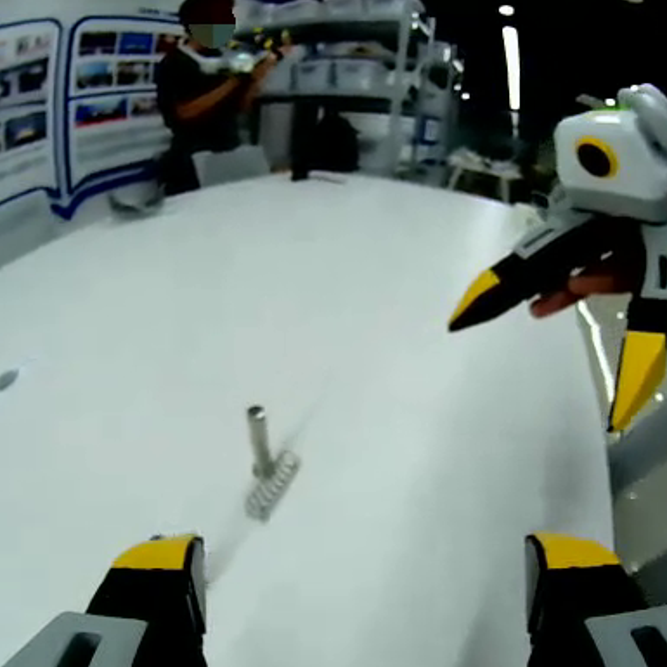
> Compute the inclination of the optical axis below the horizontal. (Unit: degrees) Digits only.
32
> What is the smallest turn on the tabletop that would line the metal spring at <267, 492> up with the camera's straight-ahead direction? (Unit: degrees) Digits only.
22
